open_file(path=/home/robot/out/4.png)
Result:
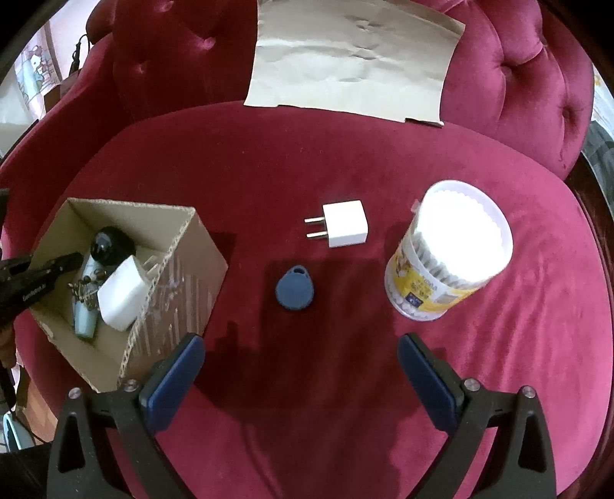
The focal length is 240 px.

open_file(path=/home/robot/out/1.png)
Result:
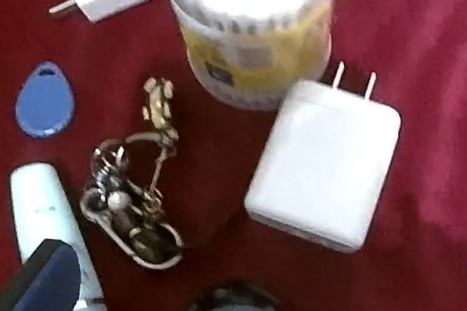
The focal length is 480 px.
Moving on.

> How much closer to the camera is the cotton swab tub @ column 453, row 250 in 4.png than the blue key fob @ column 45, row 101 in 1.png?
3.7 in
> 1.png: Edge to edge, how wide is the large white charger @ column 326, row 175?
approx. 1.6 in
